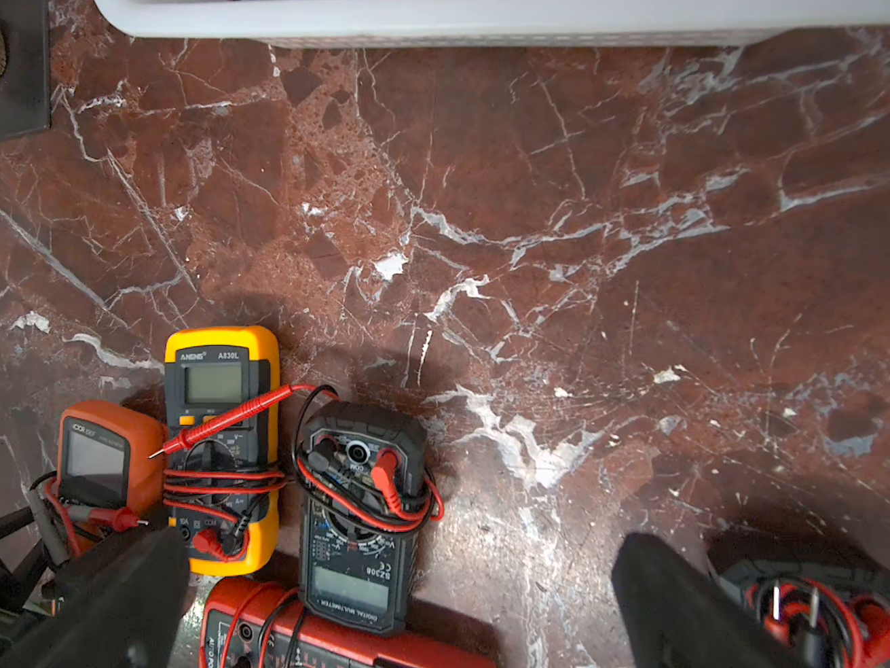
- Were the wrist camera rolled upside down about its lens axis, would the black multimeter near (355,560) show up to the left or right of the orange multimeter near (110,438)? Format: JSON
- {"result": "left"}
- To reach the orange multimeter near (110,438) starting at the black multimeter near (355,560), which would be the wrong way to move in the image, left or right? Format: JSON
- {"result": "right"}
